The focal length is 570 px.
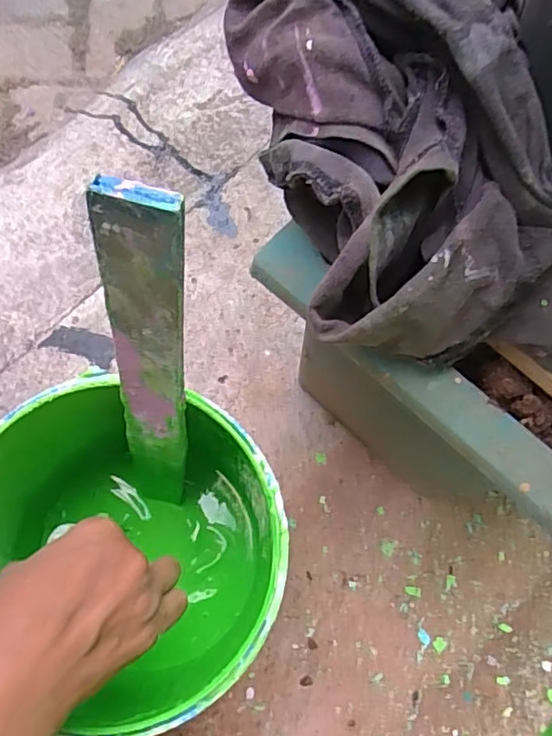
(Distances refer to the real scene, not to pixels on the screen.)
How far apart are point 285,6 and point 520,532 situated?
1.464 feet

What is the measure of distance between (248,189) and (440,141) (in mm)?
398

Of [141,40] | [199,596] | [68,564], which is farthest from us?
[141,40]

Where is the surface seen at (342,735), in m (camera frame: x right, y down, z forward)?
(0.051, 0.287, 0.442)

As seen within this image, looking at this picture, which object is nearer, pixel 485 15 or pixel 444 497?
pixel 485 15

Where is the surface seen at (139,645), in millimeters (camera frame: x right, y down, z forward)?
(-64, 129, 259)

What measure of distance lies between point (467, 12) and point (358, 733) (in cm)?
47.5

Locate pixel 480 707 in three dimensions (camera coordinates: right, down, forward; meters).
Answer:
(0.160, 0.268, 0.455)

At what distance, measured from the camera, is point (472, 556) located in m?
0.500

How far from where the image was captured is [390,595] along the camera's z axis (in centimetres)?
48.0

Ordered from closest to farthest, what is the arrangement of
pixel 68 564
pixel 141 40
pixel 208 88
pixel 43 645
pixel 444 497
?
pixel 43 645 → pixel 68 564 → pixel 444 497 → pixel 208 88 → pixel 141 40

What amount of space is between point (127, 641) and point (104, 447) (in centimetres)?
19.3

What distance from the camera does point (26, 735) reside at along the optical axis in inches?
7.91

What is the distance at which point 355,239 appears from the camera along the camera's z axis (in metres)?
0.246

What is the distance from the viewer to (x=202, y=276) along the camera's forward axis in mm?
564

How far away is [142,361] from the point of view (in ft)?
0.902

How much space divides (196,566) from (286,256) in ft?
0.872

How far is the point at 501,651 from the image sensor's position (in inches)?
18.59

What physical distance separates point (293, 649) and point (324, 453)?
16.4 centimetres

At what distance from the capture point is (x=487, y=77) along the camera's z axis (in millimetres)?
232

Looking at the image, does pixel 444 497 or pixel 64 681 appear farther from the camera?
pixel 444 497

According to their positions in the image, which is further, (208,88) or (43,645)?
(208,88)

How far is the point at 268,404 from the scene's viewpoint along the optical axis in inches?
20.44
